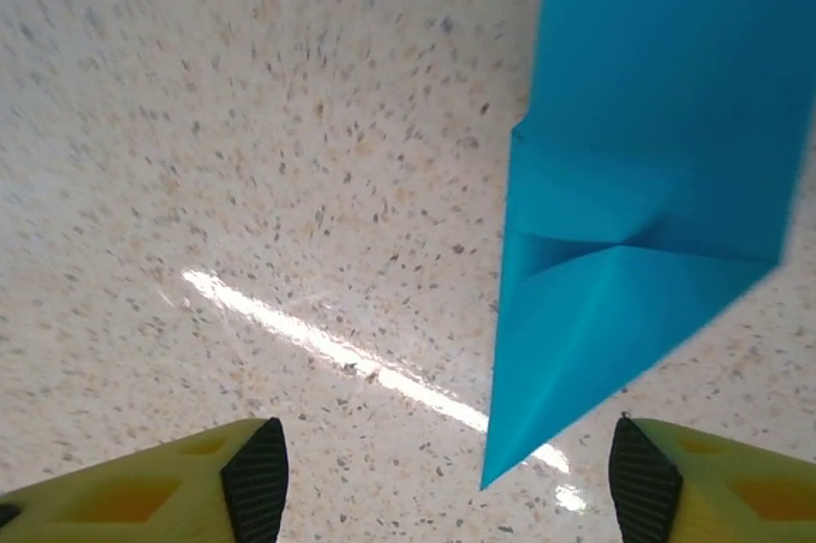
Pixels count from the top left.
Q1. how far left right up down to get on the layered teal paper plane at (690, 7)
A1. The end effector points straight at the layered teal paper plane after shifting 75 millimetres to the right and 62 millimetres up.

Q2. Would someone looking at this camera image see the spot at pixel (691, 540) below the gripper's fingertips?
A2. Yes.

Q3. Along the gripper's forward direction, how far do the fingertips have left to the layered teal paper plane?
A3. Projected onto the approach axis, the distance from the fingertips to the layered teal paper plane comes to 116 millimetres.

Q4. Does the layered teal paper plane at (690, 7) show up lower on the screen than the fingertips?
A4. No.

